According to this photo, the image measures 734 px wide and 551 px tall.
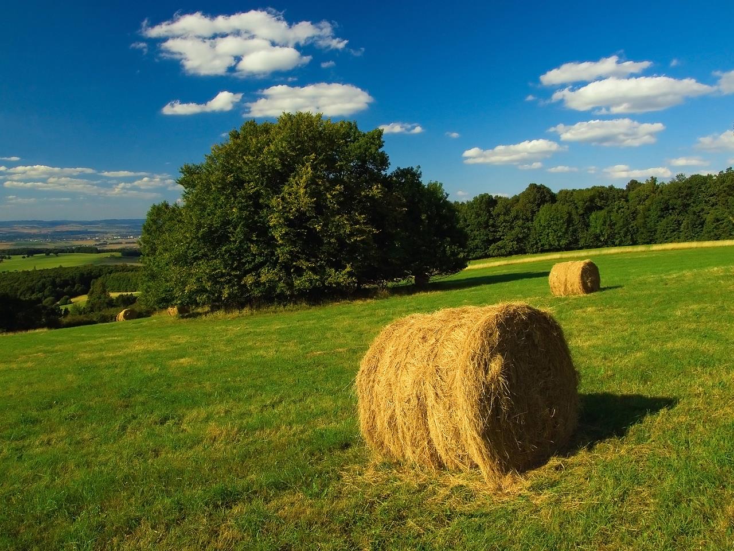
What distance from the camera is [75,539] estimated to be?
448cm

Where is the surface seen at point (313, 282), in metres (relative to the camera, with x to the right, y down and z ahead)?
(-3.09, 0.38, 26.95)

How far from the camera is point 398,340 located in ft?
19.2

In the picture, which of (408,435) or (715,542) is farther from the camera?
(408,435)

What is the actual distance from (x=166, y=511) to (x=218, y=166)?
26.5 metres

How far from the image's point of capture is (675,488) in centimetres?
450

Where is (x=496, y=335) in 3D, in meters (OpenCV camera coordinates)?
(1.46, 0.68, 5.22)

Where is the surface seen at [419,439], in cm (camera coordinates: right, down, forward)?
(61, 190, 537)

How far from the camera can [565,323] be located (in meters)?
13.7

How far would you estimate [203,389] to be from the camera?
9789 millimetres

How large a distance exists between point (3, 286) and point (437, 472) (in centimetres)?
6414

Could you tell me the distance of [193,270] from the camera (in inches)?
1061

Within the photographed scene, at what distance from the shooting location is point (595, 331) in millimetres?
12305

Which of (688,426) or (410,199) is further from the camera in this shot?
(410,199)

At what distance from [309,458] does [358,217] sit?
2271cm

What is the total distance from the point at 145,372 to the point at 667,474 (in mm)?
11511

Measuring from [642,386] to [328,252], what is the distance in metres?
21.8

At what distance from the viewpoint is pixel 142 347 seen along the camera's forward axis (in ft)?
57.3

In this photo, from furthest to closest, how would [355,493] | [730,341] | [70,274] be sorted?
[70,274] > [730,341] > [355,493]

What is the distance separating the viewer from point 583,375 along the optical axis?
8453 millimetres

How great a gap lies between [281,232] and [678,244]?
52.0 meters

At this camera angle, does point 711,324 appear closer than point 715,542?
No

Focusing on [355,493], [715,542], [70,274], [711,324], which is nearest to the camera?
[715,542]
